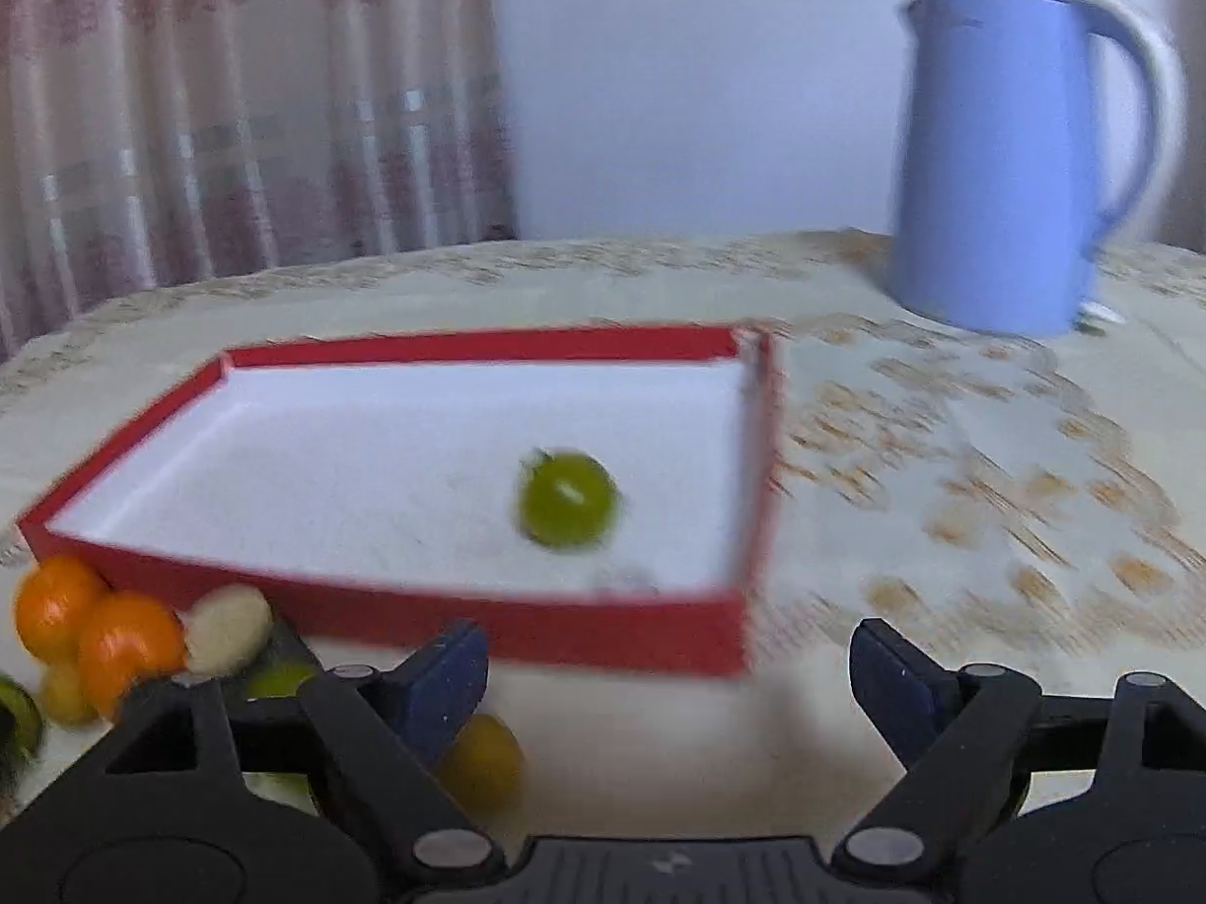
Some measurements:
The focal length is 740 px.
Which way should I slide the crop box to centre the blue kettle, right or left?
Answer: Right
A gripper sweeps horizontally across the image from the left edge to the right edge. Which does it pass first, the yellow fruit at <481, 771> or the blue kettle?
Answer: The yellow fruit
If paint floods the photo upward from the bottom, does the blue kettle stay clear of it longer than the yellow fruit at <481, 771>?
Answer: Yes
Would the green tomato at <569, 495> overhang the gripper more than the blue kettle does?
Answer: No
Assuming they are the same real size, which would fill less of this camera's frame, the blue kettle or the yellow fruit at <481, 771>?
Answer: The blue kettle
